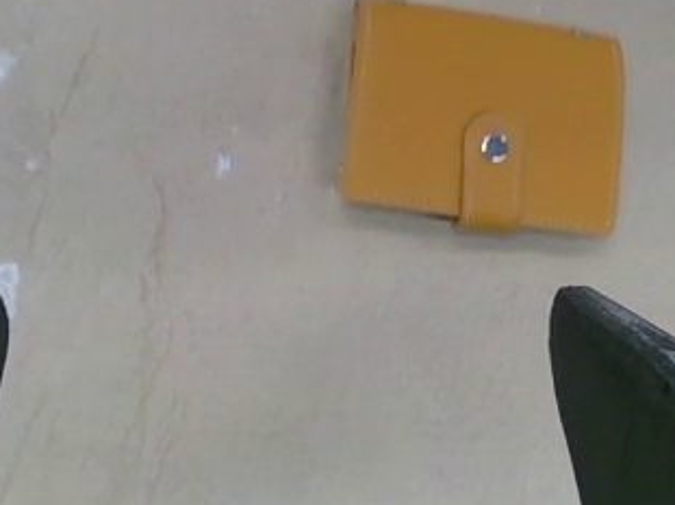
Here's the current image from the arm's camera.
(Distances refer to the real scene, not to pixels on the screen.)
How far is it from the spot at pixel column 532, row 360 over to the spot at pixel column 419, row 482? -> 6.0 cm
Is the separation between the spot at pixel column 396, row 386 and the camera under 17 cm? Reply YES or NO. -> NO
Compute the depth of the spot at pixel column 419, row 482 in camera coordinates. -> 33.4 cm
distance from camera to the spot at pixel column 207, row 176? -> 32.2 cm
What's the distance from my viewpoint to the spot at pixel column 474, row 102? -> 32.7 cm
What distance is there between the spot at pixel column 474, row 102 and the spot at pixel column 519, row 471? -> 13.3 cm
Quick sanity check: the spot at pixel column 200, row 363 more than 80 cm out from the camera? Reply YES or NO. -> NO
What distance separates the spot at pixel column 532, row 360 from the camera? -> 34.8 cm
